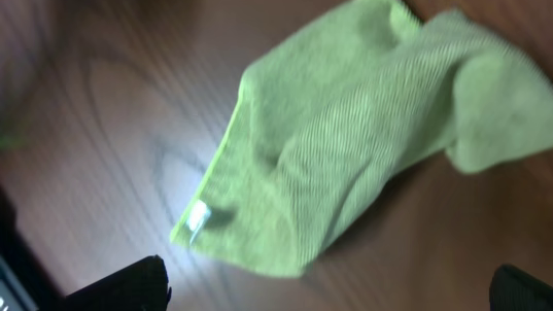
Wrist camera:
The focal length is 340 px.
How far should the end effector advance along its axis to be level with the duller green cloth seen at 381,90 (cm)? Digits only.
11.0
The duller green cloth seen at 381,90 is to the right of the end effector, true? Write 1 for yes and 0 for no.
1
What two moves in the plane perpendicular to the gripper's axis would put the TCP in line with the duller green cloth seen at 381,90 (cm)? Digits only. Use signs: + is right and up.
2.9, 3.4
